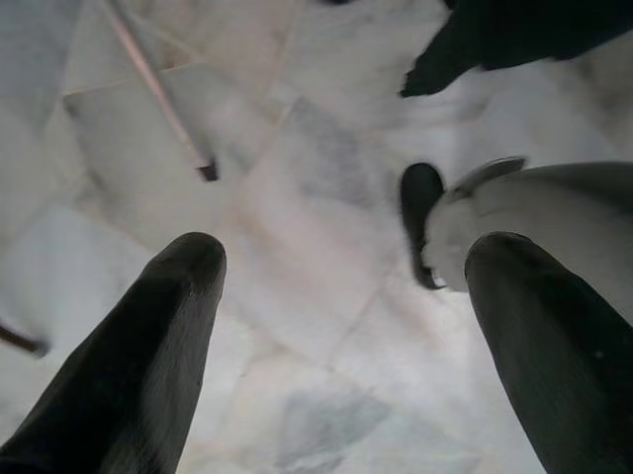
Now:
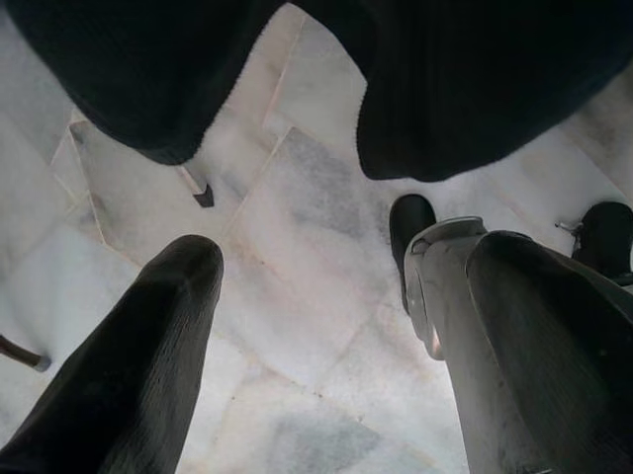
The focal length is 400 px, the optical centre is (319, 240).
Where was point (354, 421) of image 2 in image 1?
[365, 392]
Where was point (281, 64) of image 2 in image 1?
[287, 31]
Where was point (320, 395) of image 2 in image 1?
[332, 369]
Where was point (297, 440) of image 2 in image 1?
[308, 415]
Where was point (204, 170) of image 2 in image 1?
[207, 141]
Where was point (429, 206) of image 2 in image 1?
[437, 175]
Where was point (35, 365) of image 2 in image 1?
[33, 351]
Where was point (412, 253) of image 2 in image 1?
[451, 203]
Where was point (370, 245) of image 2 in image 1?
[379, 215]
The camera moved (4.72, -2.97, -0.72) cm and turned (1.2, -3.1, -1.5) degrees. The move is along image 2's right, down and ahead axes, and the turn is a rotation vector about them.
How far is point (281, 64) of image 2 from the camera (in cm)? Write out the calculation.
In image 1: (287, 31)
Lens distortion: small
Without the rotation = (287, 31) rotated by (-1.2, 3.1, 1.5) degrees = (314, 42)
Disparity in x = 314 - 281 = 33 px
Pixels from centre = 314 - 319 = -5 px
Depth = (focal length × move right - pixels from centre × move ahead) / disparity = (400 × 4.72 - (-5) × (-0.72)) / 33 = (1888 - 3.6) / 33 = 1884.4 / 33 = 57.1 cm
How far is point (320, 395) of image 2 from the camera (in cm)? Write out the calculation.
In image 1: (332, 369)
Lens distortion: small
Without the rotation = (332, 369) rotated by (-1.2, 3.1, 1.5) degrees = (350, 379)
Disparity in x = 350 - 320 = 30 px
Pixels from centre = 350 - 319 = 31 px
Depth = (focal length × move right - pixels from centre × move ahead) / disparity = (400 × 4.72 - 31 × (-0.72)) / 30 = (1888 - (-22.32)) / 30 = 1910.32 / 30 = 63.7 cm
